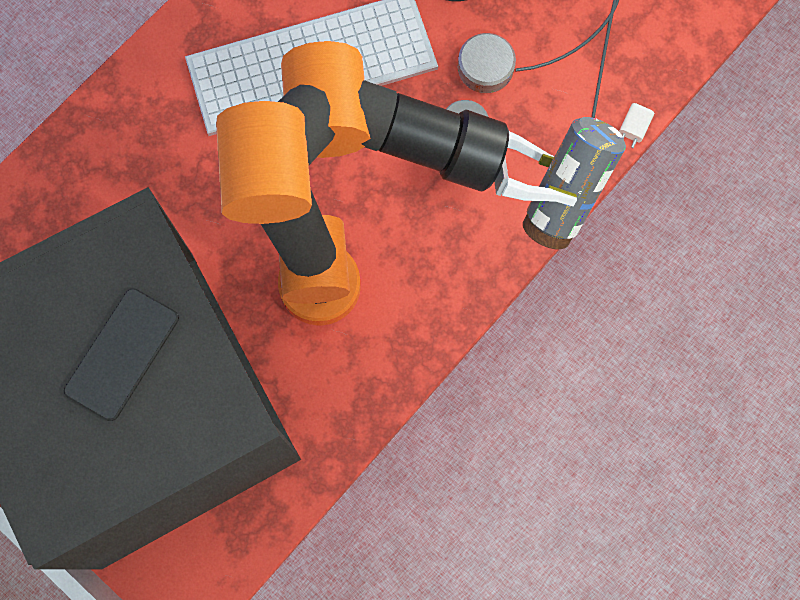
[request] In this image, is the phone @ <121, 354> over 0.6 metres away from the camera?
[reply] yes
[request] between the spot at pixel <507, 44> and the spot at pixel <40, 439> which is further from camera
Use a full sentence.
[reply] Of the two, the spot at pixel <507, 44> and the spot at pixel <40, 439>, the farther is the spot at pixel <507, 44>.
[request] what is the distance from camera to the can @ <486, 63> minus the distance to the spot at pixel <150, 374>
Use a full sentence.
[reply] The depth of the can @ <486, 63> exceeds that of the spot at pixel <150, 374> by 0.37 metres.
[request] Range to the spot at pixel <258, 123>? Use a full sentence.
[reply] The spot at pixel <258, 123> is at a depth of 1.06 metres.
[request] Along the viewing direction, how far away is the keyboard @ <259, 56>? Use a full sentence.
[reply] In this image, the depth of the keyboard @ <259, 56> is roughly 1.65 metres.
